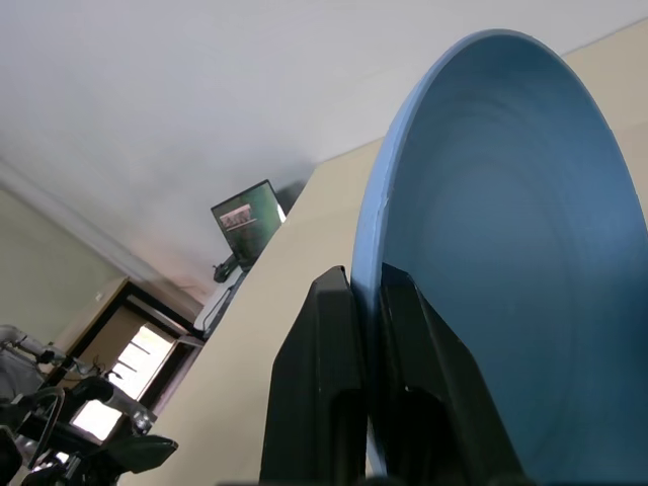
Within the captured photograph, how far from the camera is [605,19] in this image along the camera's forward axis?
453mm

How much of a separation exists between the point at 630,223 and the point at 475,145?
0.095m

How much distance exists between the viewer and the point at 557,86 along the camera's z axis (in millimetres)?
157

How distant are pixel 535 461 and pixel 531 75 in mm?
139

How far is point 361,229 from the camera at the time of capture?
0.085 m

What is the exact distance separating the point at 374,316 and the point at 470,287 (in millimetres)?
80

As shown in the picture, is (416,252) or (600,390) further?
(600,390)

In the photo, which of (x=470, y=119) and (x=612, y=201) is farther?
(x=612, y=201)

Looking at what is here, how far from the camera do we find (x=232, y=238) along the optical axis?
1205 millimetres

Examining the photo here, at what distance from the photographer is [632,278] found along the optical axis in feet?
0.592

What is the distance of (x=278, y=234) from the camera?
0.808 m

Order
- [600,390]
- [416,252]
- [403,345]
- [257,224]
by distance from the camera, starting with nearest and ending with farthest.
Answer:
[403,345] → [416,252] → [600,390] → [257,224]

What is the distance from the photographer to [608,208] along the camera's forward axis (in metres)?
0.181

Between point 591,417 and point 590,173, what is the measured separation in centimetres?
10.4

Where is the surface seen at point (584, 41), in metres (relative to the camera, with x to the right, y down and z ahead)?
(0.322, -0.246, 0.479)

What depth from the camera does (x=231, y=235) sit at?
1.203m

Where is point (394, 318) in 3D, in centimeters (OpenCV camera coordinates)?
(1.4, 1.3, 7.2)

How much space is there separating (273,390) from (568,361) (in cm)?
15.4

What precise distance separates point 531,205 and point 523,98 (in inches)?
1.73

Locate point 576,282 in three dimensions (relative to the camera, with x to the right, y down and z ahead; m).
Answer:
(0.117, 0.018, 0.179)

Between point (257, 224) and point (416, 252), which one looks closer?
point (416, 252)

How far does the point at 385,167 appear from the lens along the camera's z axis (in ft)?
0.282

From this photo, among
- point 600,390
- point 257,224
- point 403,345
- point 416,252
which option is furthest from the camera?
point 257,224
